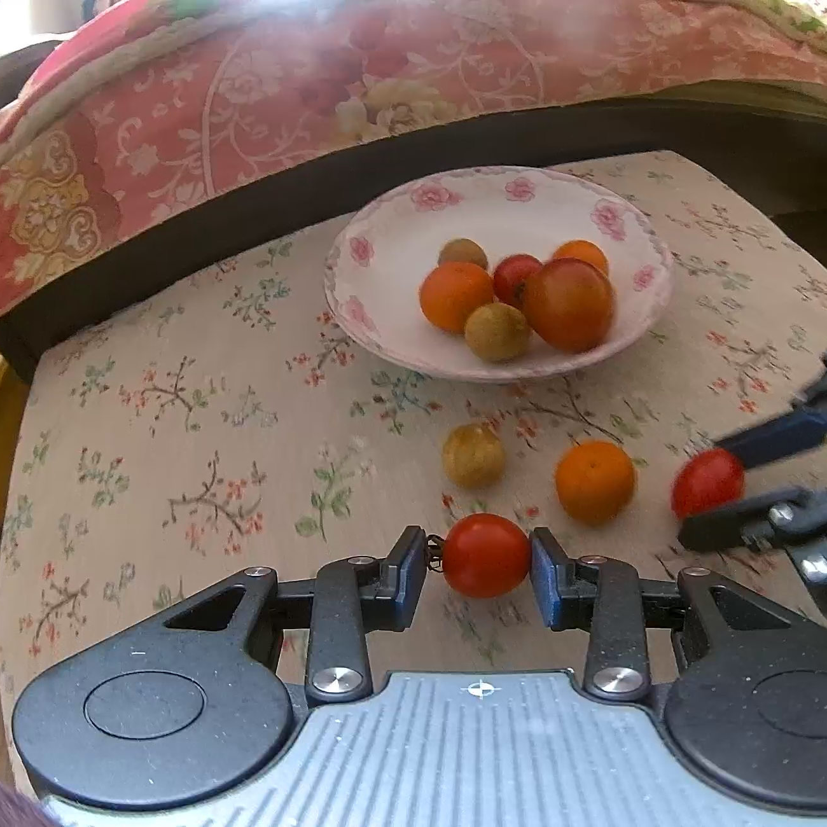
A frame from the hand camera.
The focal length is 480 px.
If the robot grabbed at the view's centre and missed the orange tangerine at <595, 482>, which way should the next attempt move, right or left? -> right
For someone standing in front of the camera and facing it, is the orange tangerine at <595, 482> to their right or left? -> left
